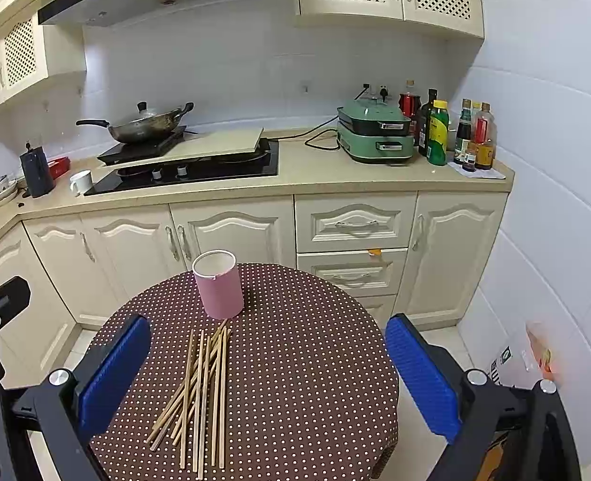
<question>What depth would a depth sensor at the camera report for point <367, 94>? I need it in cm. Digits only.</question>
<answer>122.6</answer>
<question>How far into the scene is point <367, 174>, counting from the camera? I need it in cm. Digits only.</question>
<answer>90.7</answer>
<question>How far apart, point to point, are point <367, 94> and point <367, 174>? I need it in cm. Digits only.</question>
<answer>58.1</answer>
